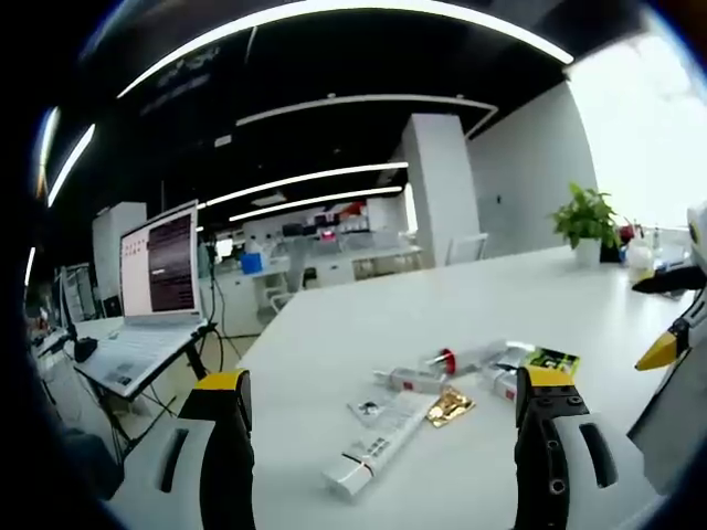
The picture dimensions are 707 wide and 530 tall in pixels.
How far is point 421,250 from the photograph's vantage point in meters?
2.63

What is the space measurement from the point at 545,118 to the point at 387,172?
3.50 meters

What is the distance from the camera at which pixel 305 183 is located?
466.6cm

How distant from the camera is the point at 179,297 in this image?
1.122 feet

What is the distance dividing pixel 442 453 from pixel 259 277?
8.924 feet

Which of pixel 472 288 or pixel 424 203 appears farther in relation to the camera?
pixel 424 203

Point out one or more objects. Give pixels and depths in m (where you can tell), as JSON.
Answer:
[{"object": "white bench", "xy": [365, 310], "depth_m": 0.736}, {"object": "potted plant", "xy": [588, 221]}, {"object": "green-and-black packet", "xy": [550, 360], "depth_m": 0.282}, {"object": "laptop", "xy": [156, 286]}, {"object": "small gold sachet", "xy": [450, 409], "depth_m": 0.260}, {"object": "long white tube", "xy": [376, 449], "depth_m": 0.188}]

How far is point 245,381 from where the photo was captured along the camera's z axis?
92 millimetres

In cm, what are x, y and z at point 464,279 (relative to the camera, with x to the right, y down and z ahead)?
(36.3, 3.4, 91.9)

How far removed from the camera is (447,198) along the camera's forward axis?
2.65m

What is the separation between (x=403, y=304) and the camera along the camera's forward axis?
73.8 cm

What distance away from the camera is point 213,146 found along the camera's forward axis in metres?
2.36

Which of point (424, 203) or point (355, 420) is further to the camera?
point (424, 203)

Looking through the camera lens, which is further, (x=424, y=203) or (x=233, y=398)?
(x=424, y=203)

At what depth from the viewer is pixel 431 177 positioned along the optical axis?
2.59 m

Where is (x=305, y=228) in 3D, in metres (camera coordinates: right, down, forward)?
(-1.522, -0.932, 4.778)

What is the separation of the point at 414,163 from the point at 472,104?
113.1 centimetres

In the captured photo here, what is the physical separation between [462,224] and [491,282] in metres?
2.10
